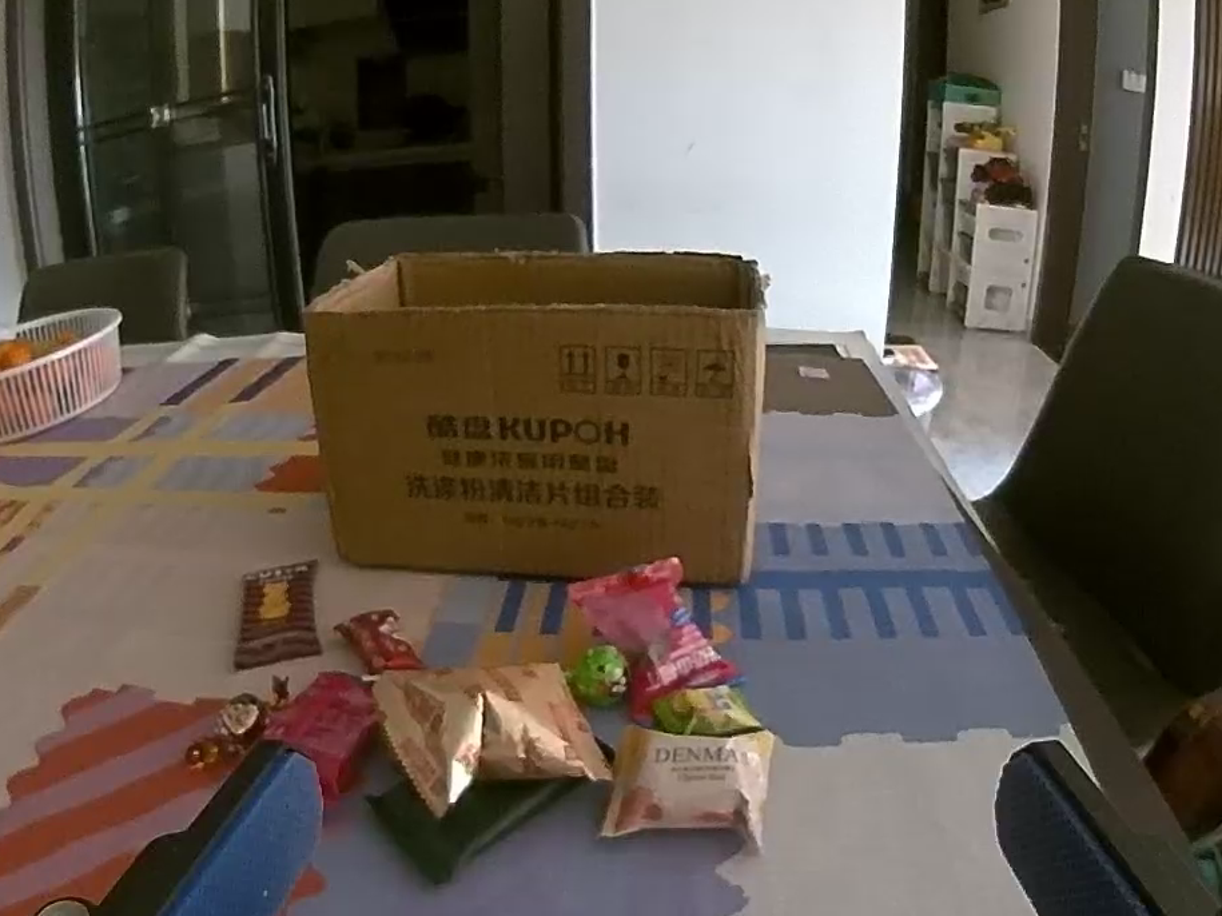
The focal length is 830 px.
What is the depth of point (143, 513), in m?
0.513
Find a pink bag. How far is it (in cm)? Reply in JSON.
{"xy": [656, 630], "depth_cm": 36.0}
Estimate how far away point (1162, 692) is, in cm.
67.5
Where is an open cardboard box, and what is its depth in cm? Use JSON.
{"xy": [542, 437], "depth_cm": 40.3}
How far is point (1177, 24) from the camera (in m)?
1.924
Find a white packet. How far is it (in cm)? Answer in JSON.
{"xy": [689, 784], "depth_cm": 28.7}
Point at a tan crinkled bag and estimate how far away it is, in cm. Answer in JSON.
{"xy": [489, 727], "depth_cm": 28.7}
